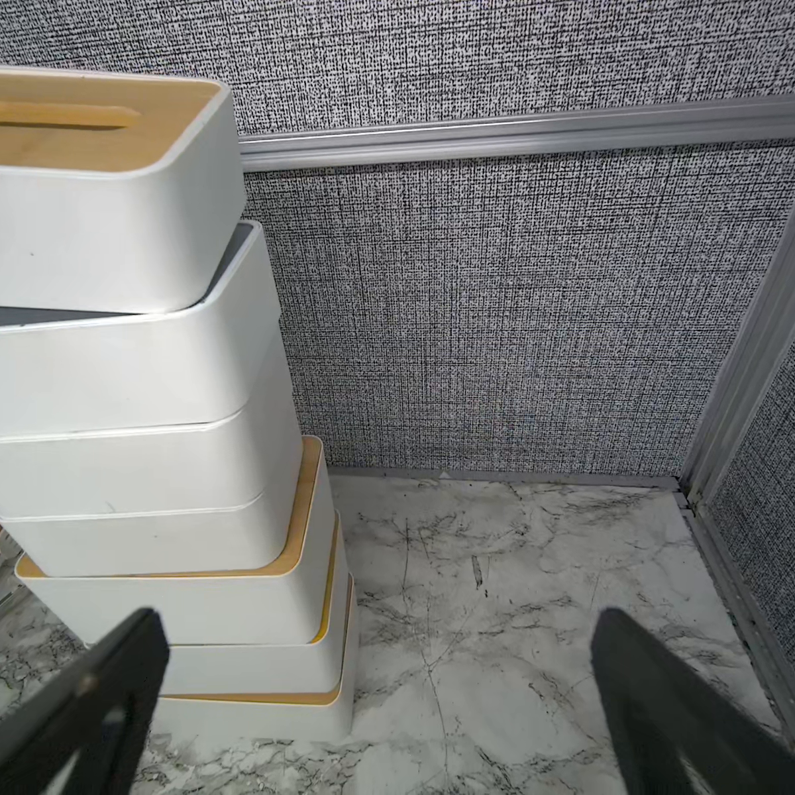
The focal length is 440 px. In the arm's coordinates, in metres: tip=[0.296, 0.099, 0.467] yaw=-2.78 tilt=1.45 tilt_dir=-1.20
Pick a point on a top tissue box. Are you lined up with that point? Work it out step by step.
Top tissue box: pixel (2, 227)
Going straight down, the gripper lands: below the image
Offset right in the image ≈ -0.153 m
Offset up in the image ≈ 0.134 m
Image right, in the arm's axes = (cos(yaw), sin(yaw)) = (cos(-2.78), sin(-2.78)) = (-0.935, -0.354)
Image up, in the arm's axes = (-sin(yaw), cos(yaw)) = (0.354, -0.935)
Move = offset right × image right + offset up × image up = -0.153 × (-0.935, -0.354) + 0.134 × (0.354, -0.935) = (0.190, -0.071) m
Goal = tip + move = (0.296, 0.099) + (0.190, -0.071) = (0.486, 0.028) m
Length of the move = √(0.190² + (-0.071)²) = 0.203 m
Lined up (within 0.02 m)? 0.203 ≥ 0.02, so no
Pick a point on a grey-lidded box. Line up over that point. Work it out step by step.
Grey-lidded box: pixel (70, 371)
Going straight down, the gripper lands: below the image
Offset right in the image ≈ -0.158 m
Offset up in the image ≈ 0.134 m
Image right, in the arm's axes = (cos(yaw), sin(yaw)) = (cos(-2.78), sin(-2.78)) = (-0.935, -0.354)
Image up, in the arm's axes = (-sin(yaw), cos(yaw)) = (0.354, -0.935)
Move = offset right × image right + offset up × image up = -0.158 × (-0.935, -0.354) + 0.134 × (0.354, -0.935) = (0.195, -0.069) m
Goal = tip + move = (0.296, 0.099) + (0.195, -0.069) = (0.491, 0.030) m
Length of the move = √(0.195² + (-0.069)²) = 0.207 m
Already lined up (within 0.02 m)? 0.207 ≥ 0.02, so no
